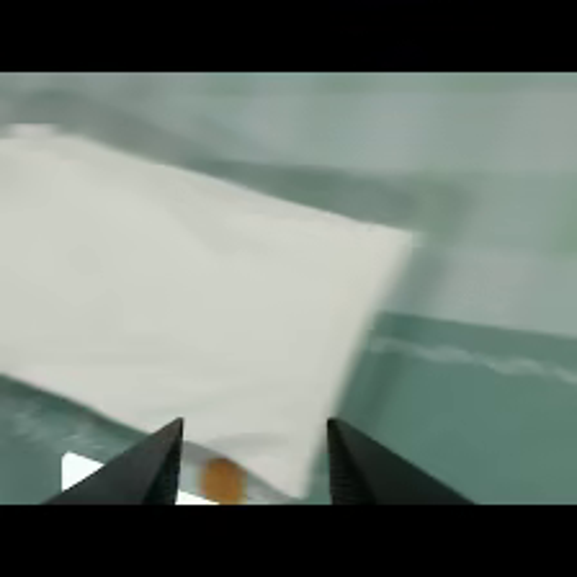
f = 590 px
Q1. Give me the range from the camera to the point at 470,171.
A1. 30.3cm.

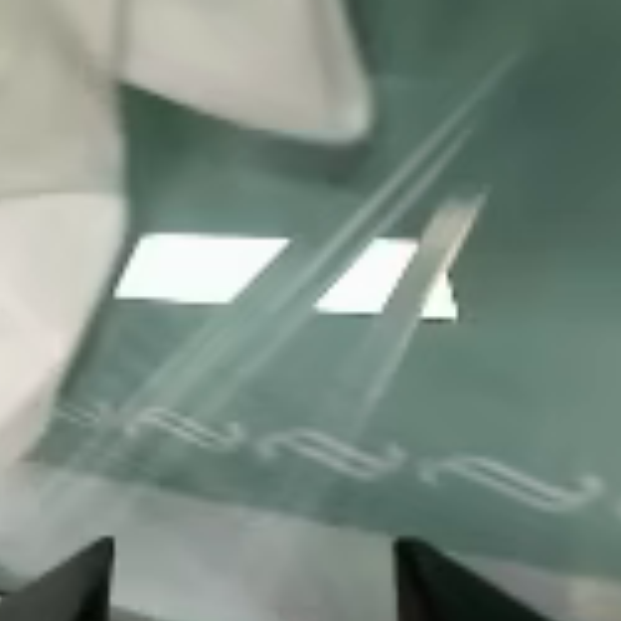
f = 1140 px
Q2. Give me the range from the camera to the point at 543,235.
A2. 16.6cm.

